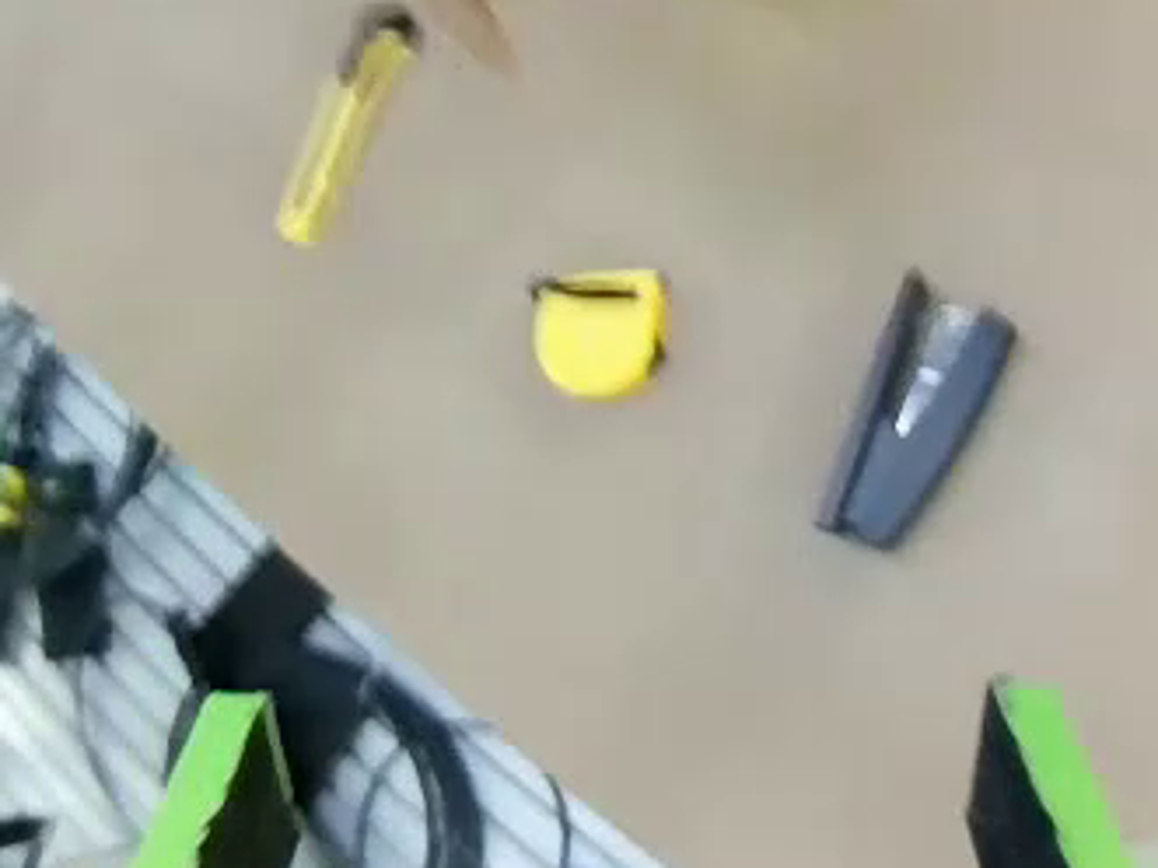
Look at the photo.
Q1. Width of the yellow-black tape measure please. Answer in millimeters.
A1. Approximately 65 mm

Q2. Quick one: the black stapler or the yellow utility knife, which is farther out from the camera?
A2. The yellow utility knife

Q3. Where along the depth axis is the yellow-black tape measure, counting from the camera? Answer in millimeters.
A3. Approximately 588 mm

